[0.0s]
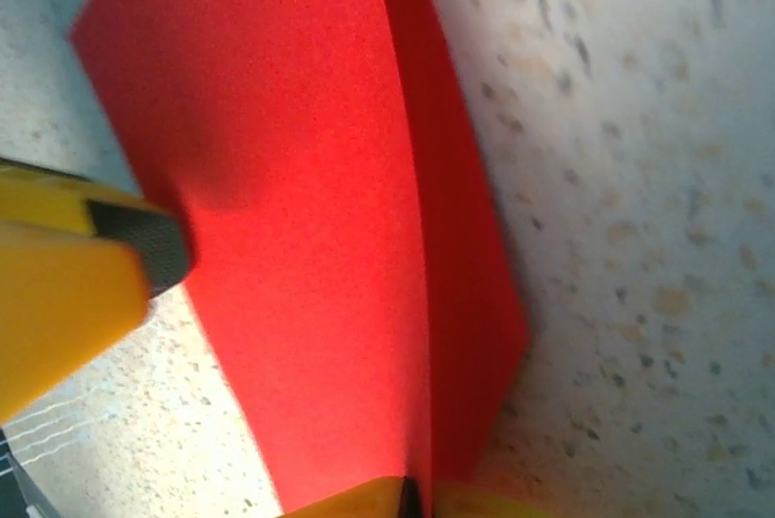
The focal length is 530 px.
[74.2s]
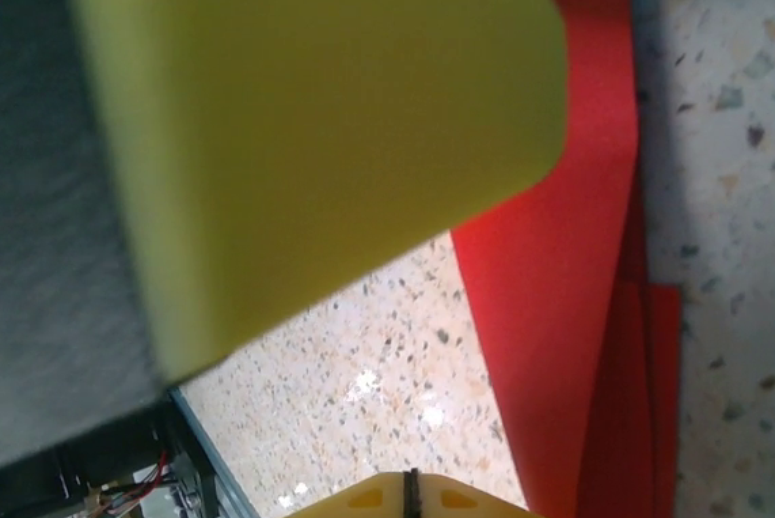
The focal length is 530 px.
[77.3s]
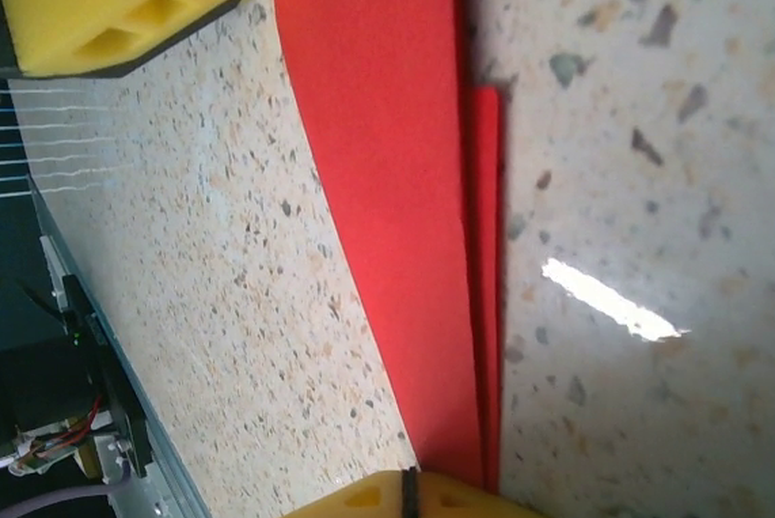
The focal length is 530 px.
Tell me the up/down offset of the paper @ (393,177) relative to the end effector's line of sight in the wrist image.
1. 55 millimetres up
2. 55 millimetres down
1. 55 millimetres up

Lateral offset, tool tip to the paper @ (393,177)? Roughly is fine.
3 millimetres left.

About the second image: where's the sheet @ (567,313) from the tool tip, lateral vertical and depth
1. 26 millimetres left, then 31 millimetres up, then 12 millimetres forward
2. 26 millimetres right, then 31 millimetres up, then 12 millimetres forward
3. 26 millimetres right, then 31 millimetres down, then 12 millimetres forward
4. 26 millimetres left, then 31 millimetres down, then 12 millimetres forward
2. 26 millimetres right, then 31 millimetres up, then 12 millimetres forward

